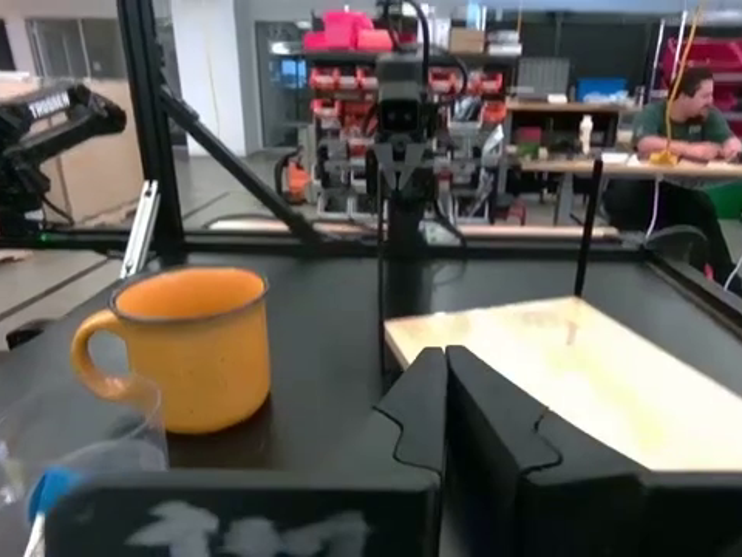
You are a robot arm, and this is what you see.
Width-wise, the yellow mug at (217, 353) comes in at 13.2 cm.
From the lens, the yellow mug at (217, 353) is about 33.5 cm away.
The range from the camera to the thin black frame post at (149, 110) is 67.3 cm.
